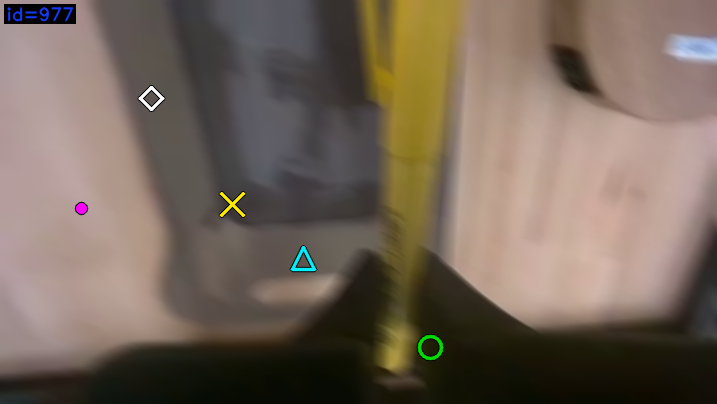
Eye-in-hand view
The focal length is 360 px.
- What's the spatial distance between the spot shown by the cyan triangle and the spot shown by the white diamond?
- 14.0 cm.
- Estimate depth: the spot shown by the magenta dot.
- 24.0 cm.
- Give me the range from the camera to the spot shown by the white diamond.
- 21.1 cm.
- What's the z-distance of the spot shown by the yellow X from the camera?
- 24.3 cm.
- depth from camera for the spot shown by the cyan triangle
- 26.3 cm.
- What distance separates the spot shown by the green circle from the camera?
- 7.3 cm.
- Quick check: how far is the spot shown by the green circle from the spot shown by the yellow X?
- 19.8 cm.
